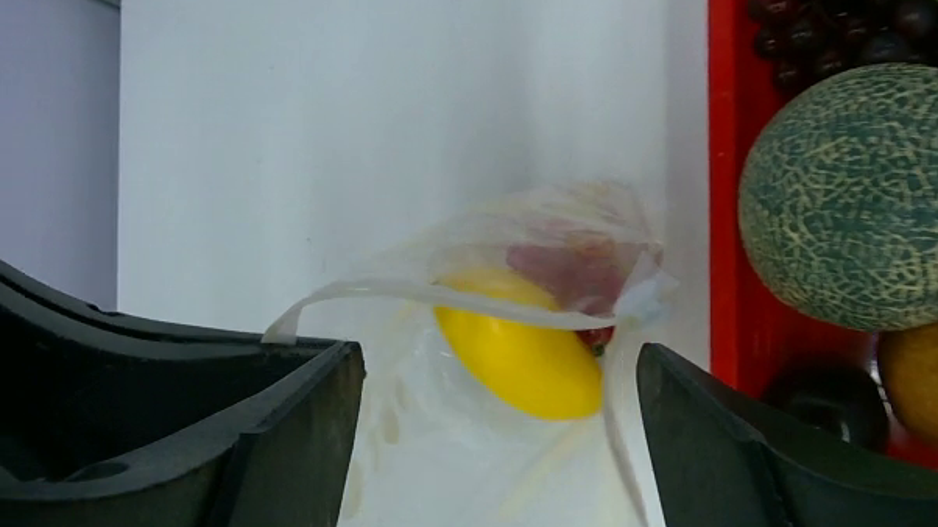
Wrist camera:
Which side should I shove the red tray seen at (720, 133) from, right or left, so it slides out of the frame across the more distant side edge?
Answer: right
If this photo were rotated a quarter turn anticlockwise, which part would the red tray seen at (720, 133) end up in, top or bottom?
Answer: top
